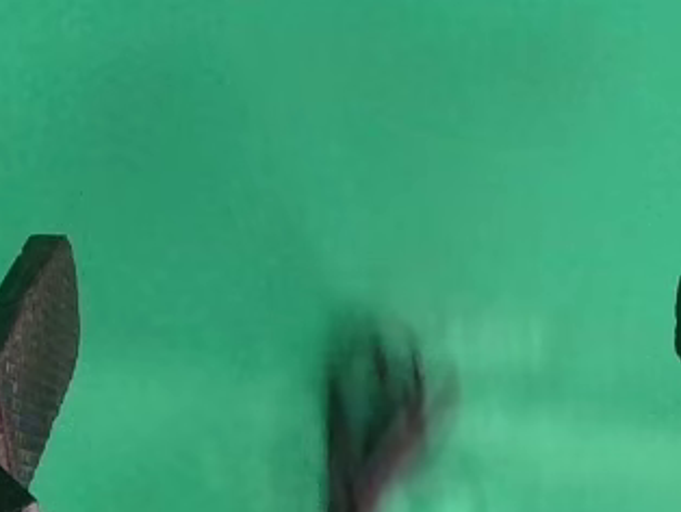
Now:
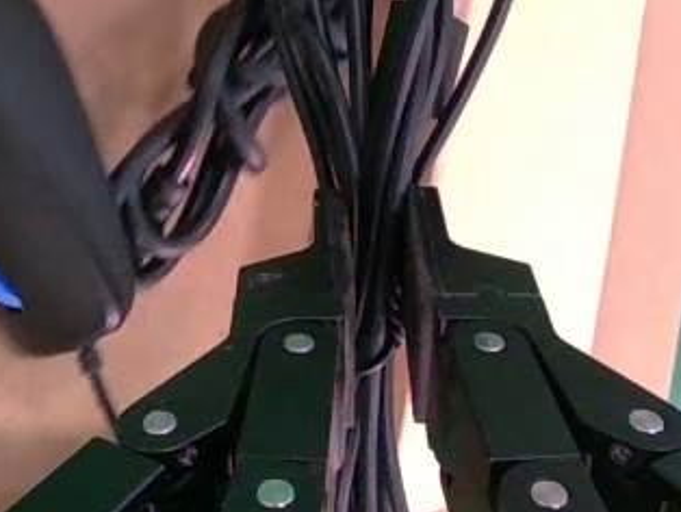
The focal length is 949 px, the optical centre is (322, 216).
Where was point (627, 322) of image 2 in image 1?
out of view
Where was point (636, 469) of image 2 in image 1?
on the gripper
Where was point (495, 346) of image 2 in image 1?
on the gripper
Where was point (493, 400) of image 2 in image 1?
on the gripper
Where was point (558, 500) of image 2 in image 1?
on the gripper
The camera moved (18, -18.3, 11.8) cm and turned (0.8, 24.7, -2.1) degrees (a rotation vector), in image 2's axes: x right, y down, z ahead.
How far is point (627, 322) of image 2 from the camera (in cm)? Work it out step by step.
Same point in image 1: out of view, so can't triangulate
Depth by eye ≈ 46.3 cm
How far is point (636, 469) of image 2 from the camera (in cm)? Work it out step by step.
Same point in image 1: it moves with the camera, so can't triangulate
Depth by eye ≈ 9.8 cm
